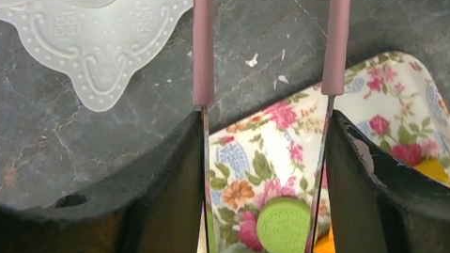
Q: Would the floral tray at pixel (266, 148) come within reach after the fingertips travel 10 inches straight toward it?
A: yes
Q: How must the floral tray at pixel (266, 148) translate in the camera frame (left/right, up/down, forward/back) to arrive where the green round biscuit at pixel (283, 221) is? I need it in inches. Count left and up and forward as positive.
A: (-0.5, -2.0, -0.1)
